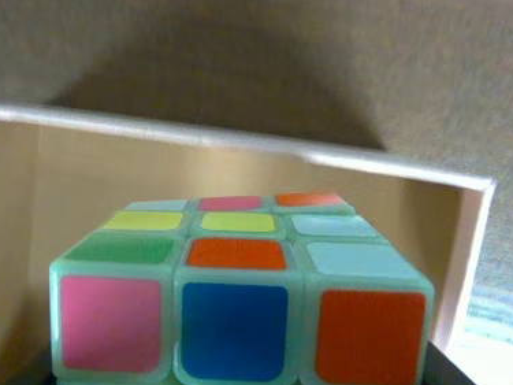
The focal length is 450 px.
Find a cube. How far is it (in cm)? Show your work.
Location: (238, 274)
Edges: (177, 312), (300, 316)
Span in pixels = sqrt((300 - 177)^2 + (316 - 312)^2) = 123 px
Actual span: about 1.8 cm
Depth = focal length * actual span / span in pixels = 450 * 1.8 / 123 = 6.6 cm
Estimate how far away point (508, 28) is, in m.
0.21
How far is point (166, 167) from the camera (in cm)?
23.5
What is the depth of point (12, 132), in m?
0.21
